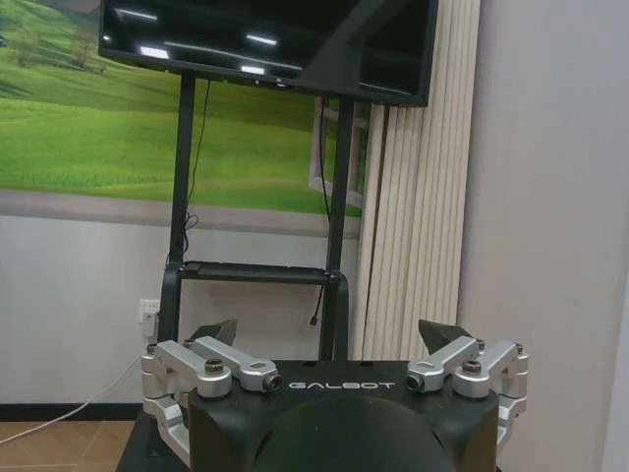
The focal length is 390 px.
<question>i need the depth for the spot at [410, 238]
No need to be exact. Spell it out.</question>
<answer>one hundred thirty-four centimetres</answer>
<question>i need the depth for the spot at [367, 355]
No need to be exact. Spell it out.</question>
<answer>one hundred thirty-three centimetres</answer>
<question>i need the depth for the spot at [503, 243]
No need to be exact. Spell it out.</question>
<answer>one hundred twenty-one centimetres</answer>
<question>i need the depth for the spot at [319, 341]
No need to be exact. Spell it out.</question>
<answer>one hundred forty-six centimetres</answer>
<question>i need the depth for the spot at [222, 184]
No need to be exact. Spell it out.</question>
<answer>one hundred thirty-five centimetres</answer>
